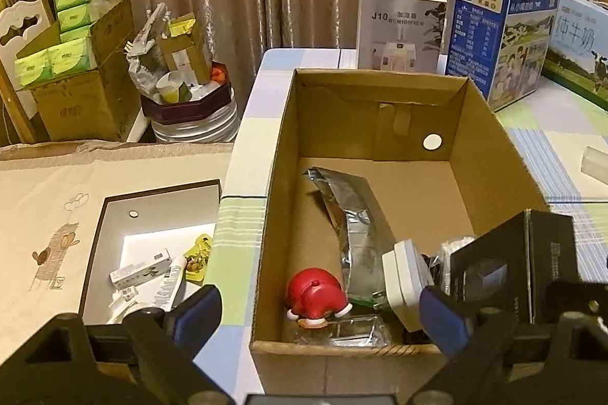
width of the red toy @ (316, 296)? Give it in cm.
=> 4.9 centimetres
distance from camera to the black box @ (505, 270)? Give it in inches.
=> 8.8 inches
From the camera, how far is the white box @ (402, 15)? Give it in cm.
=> 53.0 centimetres
